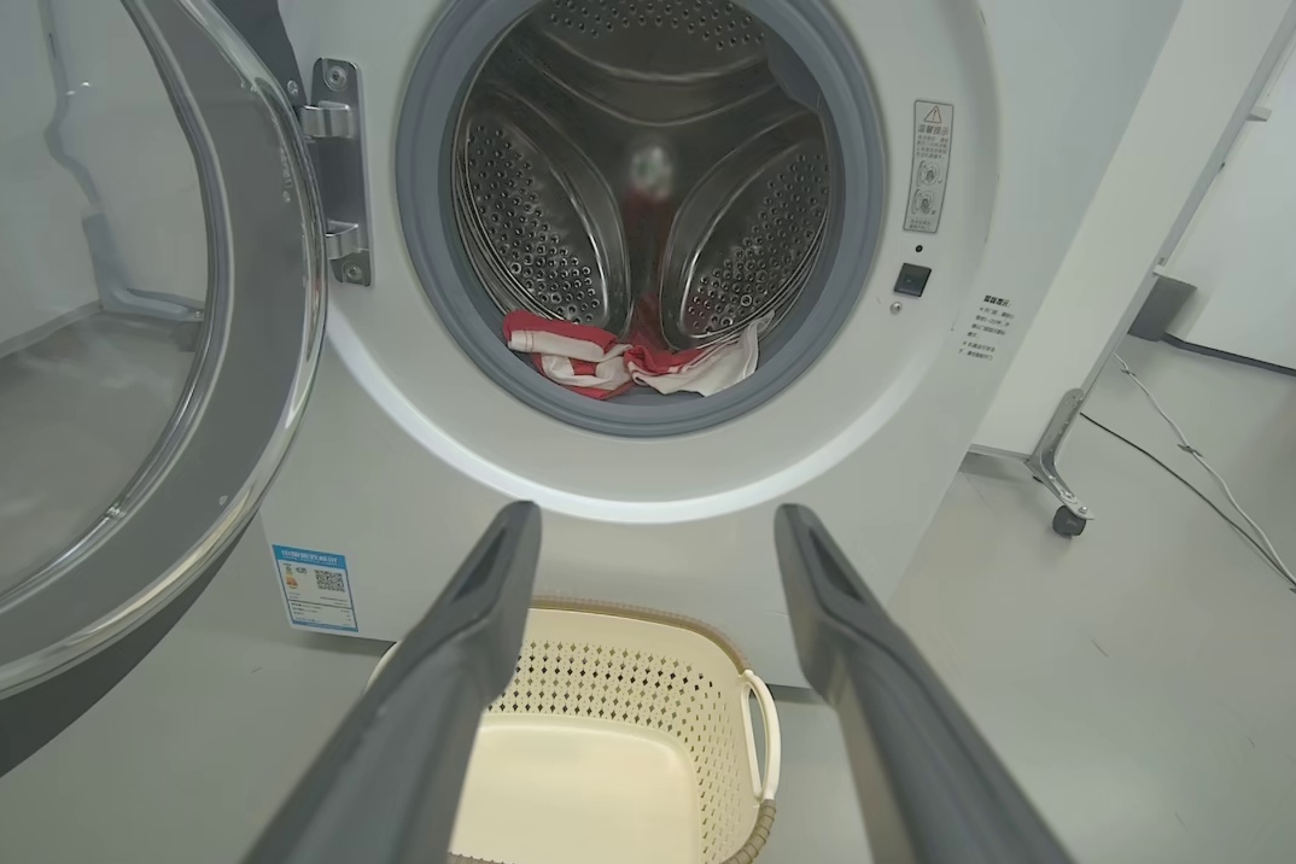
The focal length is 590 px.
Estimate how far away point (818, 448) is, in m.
0.515
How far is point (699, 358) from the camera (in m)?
0.496
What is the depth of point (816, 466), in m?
0.519
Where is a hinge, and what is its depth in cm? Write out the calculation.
Location: (332, 112)
Edge pixels: (325, 58), (340, 281)
Span in the image = √((340 − 325)² + (281 − 58)²) = 224 px
Physical span ≈ 14.3 cm
Distance from the camera = focal length × physical span ÷ span in the image = 590 × 14.3 ÷ 224 = 37.7 cm
